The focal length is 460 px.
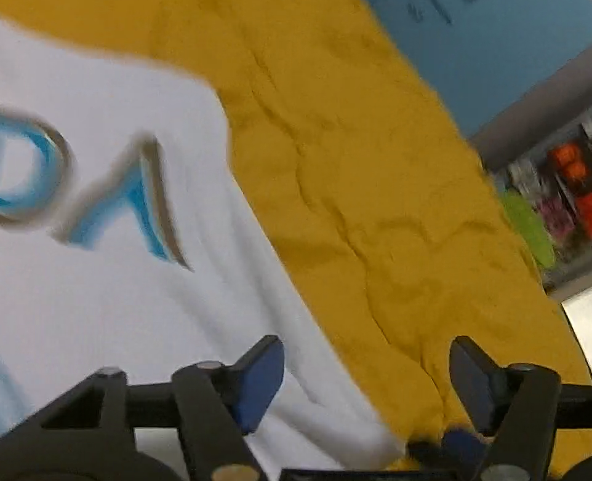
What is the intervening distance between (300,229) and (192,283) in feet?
0.351

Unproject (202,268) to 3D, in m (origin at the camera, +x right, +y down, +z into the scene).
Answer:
(-0.052, 0.015, 0.254)

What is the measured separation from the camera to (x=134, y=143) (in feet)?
0.896

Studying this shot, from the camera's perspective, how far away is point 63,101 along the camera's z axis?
0.853ft

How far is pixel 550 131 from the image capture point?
1621 mm

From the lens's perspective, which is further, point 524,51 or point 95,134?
point 524,51

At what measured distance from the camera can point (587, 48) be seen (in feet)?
3.771

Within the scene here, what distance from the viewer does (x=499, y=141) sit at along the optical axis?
157.4cm

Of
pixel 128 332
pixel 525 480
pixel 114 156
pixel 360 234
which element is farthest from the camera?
pixel 360 234

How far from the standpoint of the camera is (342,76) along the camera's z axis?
1.665 feet

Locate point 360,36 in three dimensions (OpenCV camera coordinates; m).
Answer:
(0.084, -0.292, 0.609)

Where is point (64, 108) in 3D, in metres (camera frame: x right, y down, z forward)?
(-0.150, -0.081, 0.258)

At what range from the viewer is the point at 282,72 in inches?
17.09

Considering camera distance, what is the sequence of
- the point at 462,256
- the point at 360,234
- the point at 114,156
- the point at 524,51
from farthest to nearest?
1. the point at 524,51
2. the point at 462,256
3. the point at 360,234
4. the point at 114,156

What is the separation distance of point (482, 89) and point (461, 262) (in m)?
1.243

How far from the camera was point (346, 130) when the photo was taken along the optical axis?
452 millimetres

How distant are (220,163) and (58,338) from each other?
155mm

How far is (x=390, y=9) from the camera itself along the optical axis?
1710 mm

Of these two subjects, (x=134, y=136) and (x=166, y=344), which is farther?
(x=134, y=136)

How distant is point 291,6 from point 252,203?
0.347 meters

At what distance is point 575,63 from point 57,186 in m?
1.527

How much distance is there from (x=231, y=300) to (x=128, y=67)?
187 mm

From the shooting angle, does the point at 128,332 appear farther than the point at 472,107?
No
